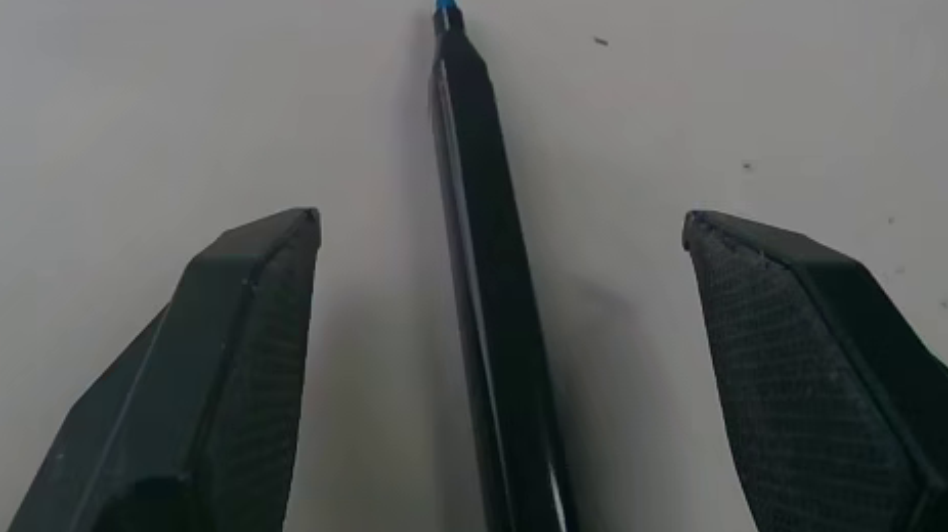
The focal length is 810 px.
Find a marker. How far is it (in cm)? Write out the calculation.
Pixel: (496, 355)
Endpoints: (460, 337), (539, 323)
Apparent size = √((539 − 460)² + (337 − 323)²) = 80 px
Actual size ≈ 1.0 cm
Depth = focal length × actual size ÷ apparent size = 810 × 1.0 ÷ 80 = 10.1 cm
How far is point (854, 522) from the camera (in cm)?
6.4
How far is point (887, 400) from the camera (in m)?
0.062
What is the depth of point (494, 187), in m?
0.113
